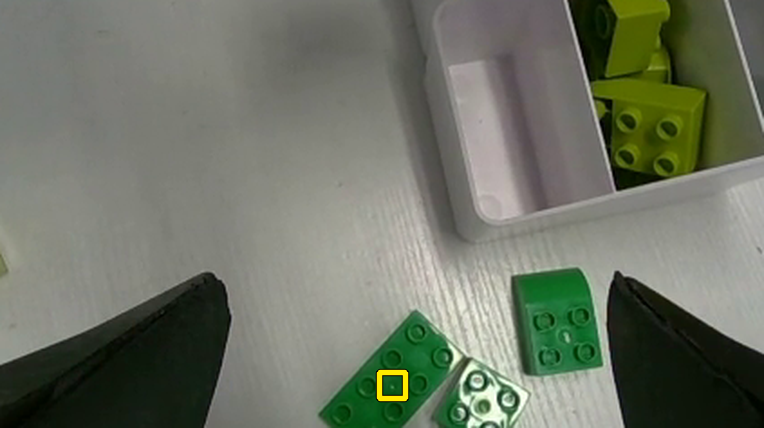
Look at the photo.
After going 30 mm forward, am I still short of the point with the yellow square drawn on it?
yes
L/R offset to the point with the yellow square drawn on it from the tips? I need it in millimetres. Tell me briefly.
About 18 mm left.
